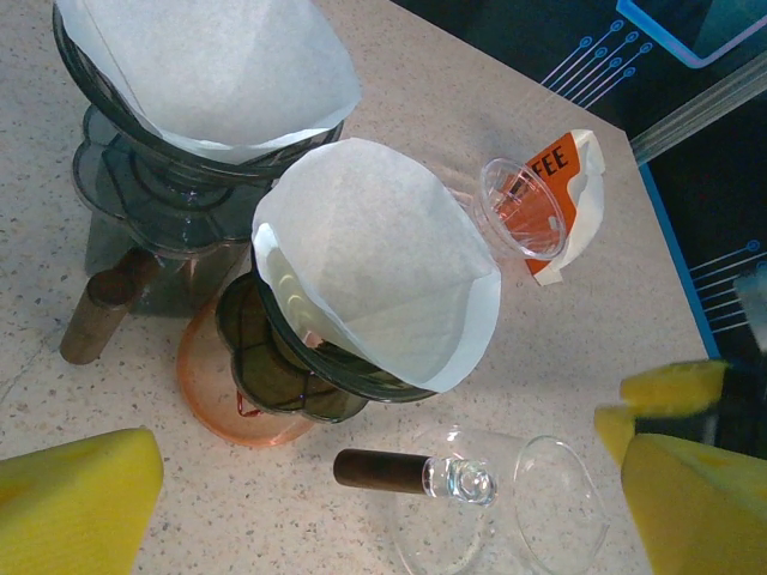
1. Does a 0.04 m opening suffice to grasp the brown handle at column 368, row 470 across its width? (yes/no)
yes
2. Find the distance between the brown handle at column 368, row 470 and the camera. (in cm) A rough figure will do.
I'd estimate 27 cm.
